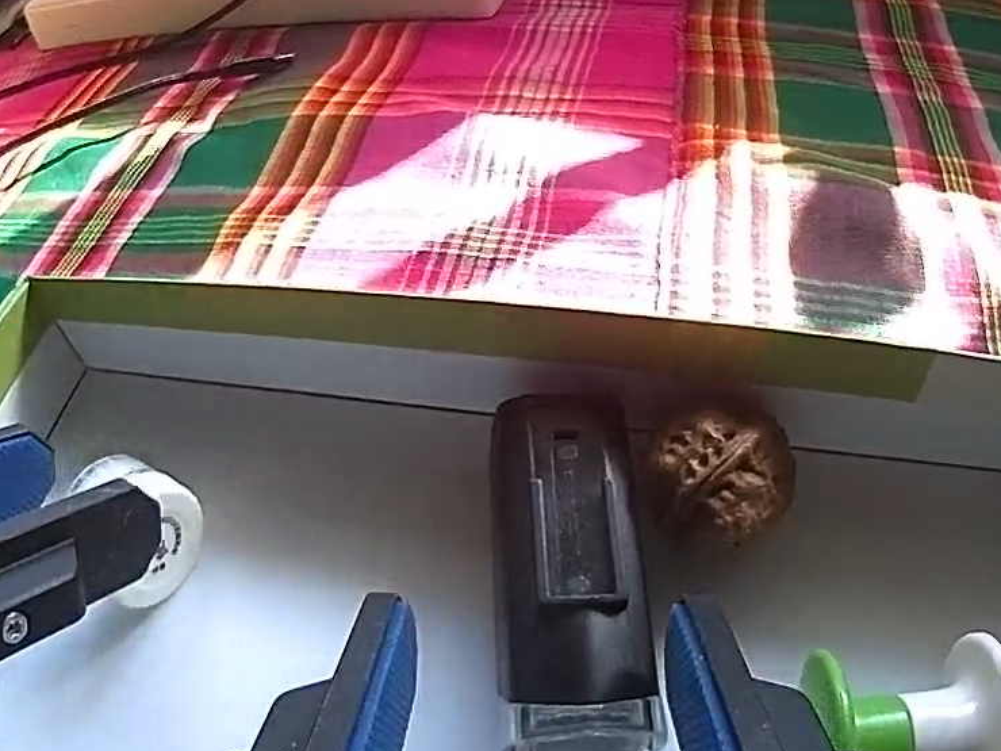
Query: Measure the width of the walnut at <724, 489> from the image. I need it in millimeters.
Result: About 28mm, judging by the image.
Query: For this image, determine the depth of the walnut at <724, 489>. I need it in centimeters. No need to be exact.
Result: 14cm or so.
